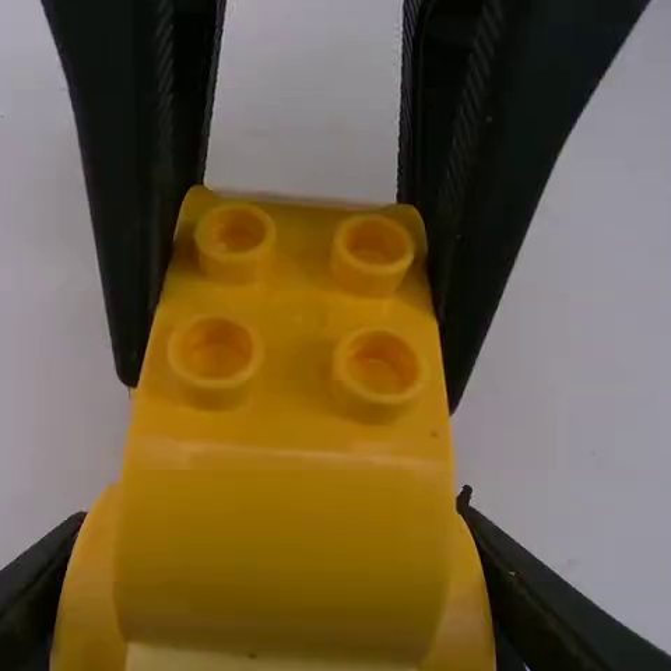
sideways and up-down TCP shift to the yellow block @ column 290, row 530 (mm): right by 2 and up by 33
